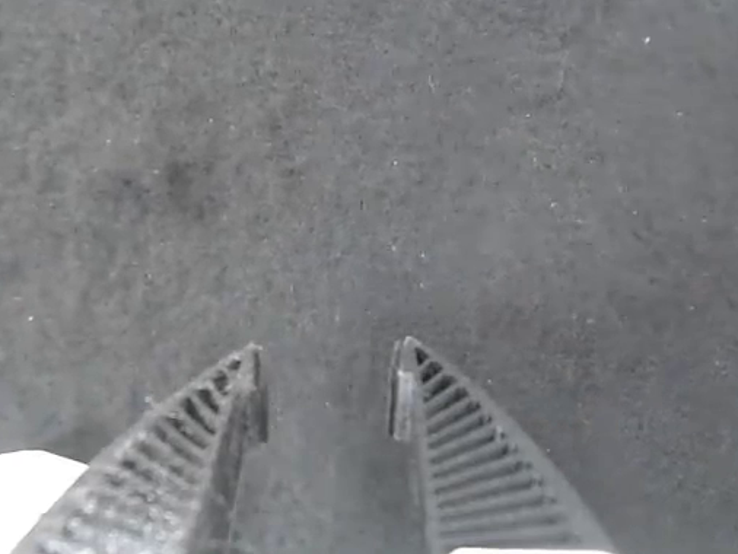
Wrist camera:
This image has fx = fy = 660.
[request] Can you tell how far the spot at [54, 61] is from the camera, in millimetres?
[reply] 174 mm
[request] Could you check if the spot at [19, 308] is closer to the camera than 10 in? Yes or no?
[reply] yes
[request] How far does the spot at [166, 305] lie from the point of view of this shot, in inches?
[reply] 6.3 in
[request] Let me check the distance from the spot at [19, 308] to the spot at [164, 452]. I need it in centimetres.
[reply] 8.8 cm
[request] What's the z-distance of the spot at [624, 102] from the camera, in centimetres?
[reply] 16.9 cm
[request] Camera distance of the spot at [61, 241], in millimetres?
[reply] 164 mm
